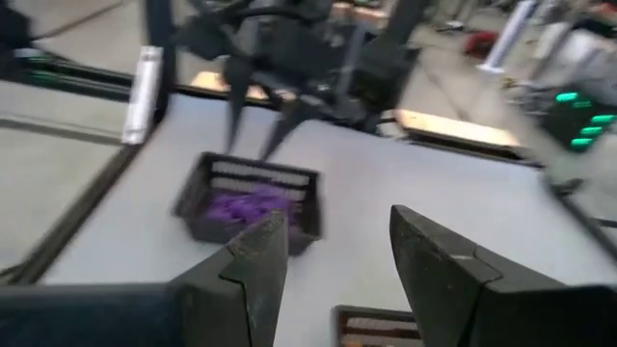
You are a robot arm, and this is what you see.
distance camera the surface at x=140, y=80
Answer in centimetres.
Close to 46.4cm.
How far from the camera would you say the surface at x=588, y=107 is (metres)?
Roughly 2.568m from the viewpoint.
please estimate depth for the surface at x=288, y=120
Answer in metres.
Looks like 0.298m.
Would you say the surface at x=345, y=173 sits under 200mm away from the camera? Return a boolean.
false
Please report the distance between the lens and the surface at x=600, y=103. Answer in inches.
Its depth is about 97.8in.
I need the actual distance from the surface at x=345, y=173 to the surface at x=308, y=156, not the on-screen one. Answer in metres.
Somewhere around 0.064m.
